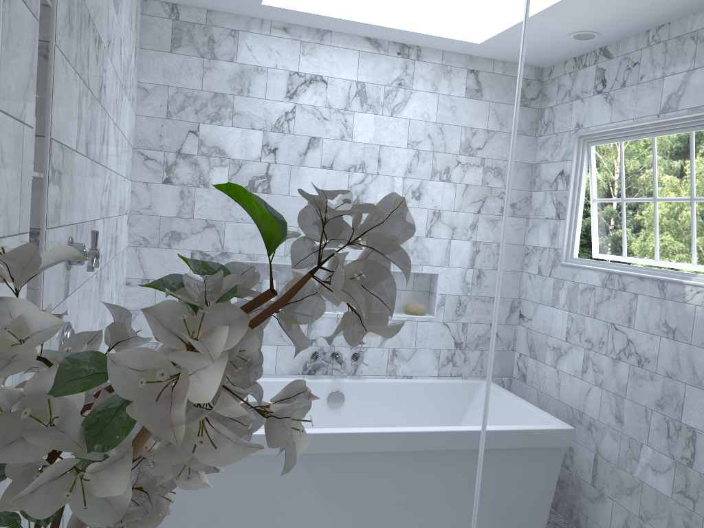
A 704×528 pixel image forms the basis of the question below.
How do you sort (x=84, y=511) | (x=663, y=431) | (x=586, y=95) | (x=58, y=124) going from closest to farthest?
(x=84, y=511)
(x=663, y=431)
(x=58, y=124)
(x=586, y=95)

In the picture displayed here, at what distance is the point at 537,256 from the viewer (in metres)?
5.11

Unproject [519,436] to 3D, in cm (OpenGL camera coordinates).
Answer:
(106, -109, -386)

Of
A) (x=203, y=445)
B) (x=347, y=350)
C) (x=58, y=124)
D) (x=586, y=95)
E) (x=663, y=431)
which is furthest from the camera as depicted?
(x=586, y=95)

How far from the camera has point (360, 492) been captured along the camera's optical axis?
3760mm

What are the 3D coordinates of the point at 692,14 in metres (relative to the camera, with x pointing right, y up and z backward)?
(2.70, 1.98, -4.83)

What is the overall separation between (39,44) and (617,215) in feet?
14.4

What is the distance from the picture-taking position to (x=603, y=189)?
4.99 meters

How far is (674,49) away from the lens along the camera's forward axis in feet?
15.9

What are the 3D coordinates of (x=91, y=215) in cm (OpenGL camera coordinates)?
(-184, 34, -429)

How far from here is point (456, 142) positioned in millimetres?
5587

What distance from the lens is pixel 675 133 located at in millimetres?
4662

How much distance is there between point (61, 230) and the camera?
396 cm

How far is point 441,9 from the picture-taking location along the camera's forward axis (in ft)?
18.6

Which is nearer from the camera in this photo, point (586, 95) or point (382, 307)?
point (382, 307)

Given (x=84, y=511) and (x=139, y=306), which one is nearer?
(x=84, y=511)

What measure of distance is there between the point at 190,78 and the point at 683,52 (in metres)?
4.20

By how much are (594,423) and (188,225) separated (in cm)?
359

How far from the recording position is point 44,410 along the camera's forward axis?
39 centimetres

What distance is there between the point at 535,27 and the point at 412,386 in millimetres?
3266

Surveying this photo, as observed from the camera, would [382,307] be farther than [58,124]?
No

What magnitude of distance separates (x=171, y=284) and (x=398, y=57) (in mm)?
5744

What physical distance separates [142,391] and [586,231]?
12.6m
